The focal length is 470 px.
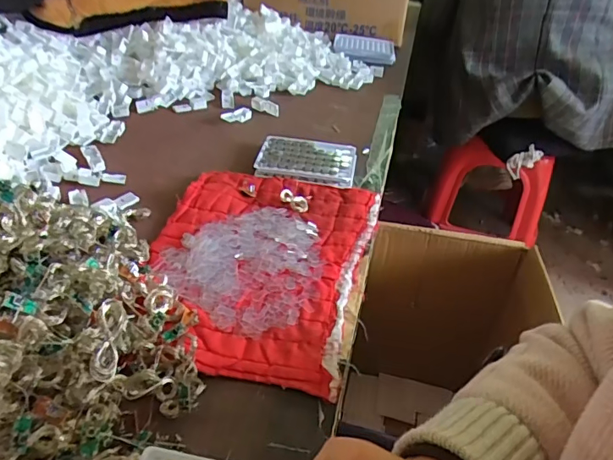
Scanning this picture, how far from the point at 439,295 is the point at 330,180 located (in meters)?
0.507

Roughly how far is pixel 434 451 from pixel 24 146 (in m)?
0.591

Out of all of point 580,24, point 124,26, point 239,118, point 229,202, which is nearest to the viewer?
point 229,202

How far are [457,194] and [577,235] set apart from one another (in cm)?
56.9

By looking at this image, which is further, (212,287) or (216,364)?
(212,287)

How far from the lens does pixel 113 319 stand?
0.370 metres

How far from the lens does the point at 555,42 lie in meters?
1.168

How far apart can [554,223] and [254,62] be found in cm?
145.4

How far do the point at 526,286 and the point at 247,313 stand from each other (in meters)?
0.727

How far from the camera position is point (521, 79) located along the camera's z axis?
1173mm

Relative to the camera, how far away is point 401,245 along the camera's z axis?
3.126ft

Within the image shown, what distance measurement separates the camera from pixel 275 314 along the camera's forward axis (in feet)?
1.436

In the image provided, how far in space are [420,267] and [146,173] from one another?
1.898 feet

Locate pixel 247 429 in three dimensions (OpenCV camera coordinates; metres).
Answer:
(-0.044, 0.149, 0.354)

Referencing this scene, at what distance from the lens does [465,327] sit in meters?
1.045

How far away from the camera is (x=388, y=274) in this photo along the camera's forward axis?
996mm

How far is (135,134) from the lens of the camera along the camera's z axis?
28.15 inches

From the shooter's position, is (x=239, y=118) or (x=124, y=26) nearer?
(x=239, y=118)

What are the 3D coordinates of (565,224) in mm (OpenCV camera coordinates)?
(1010, -21, 1850)

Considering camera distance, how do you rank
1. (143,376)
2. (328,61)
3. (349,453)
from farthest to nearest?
(328,61) → (143,376) → (349,453)

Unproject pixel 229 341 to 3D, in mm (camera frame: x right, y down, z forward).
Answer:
(-66, 96, 411)

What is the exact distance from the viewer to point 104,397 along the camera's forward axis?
35.3 centimetres

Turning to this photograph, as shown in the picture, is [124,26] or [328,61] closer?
[124,26]
